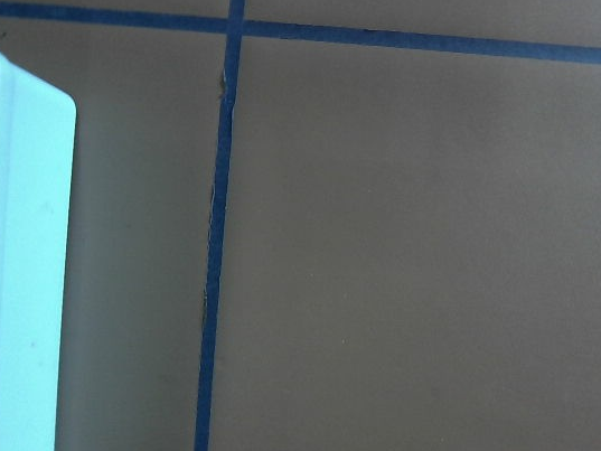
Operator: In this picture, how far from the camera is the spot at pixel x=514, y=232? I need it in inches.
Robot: 13.9
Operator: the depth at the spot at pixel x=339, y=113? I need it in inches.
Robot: 13.8
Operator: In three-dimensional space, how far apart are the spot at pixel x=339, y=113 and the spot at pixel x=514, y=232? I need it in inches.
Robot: 5.6
